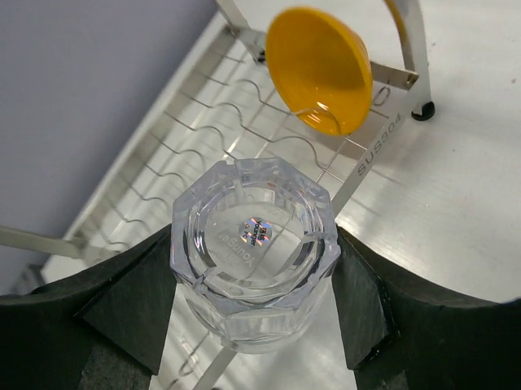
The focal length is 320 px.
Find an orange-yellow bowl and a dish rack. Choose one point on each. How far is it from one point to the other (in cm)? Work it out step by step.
Orange-yellow bowl: pixel (319, 69), depth ≈ 33.2 cm
Dish rack: pixel (203, 137), depth ≈ 49.1 cm
Offset across the image ≈ 15.9 cm
Depth offset = 49.1 − 33.2 = 15.9 cm
Straight-line distance = √(offset across the image² + depth offset²) = √(15.9² + 15.9²) = 22.5 cm
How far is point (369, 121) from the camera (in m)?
0.37
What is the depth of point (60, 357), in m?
0.06
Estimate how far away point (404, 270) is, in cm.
9.2
